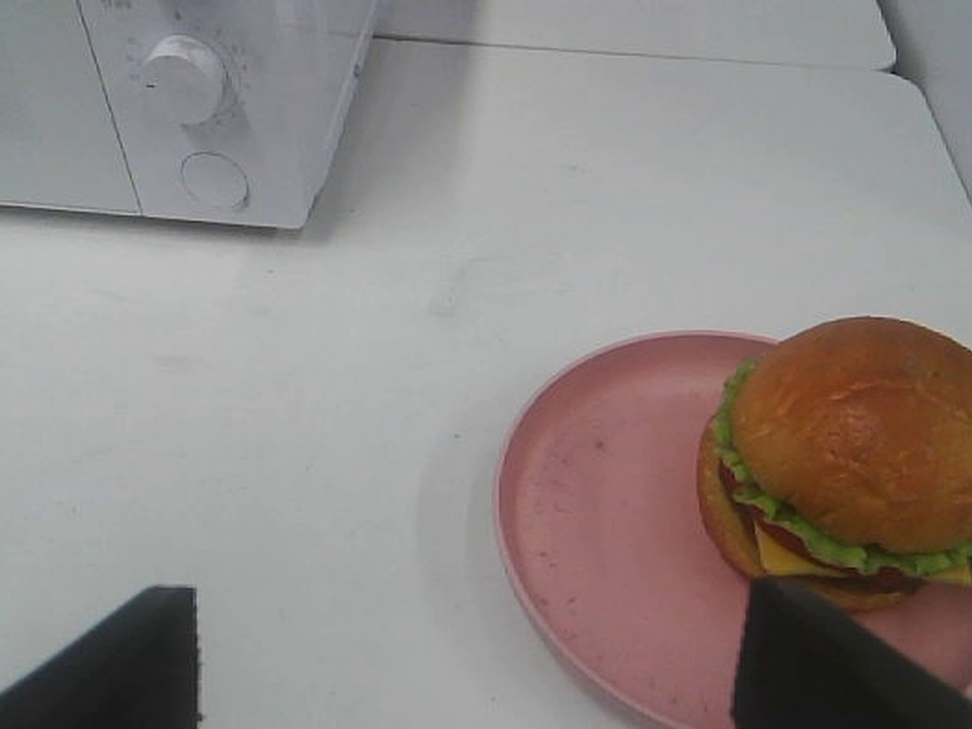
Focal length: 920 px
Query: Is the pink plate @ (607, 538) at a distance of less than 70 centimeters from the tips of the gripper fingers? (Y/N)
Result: Y
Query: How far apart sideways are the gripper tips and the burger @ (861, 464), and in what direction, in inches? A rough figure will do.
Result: right by 6
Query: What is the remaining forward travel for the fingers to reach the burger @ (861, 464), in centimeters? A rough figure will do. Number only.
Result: 21
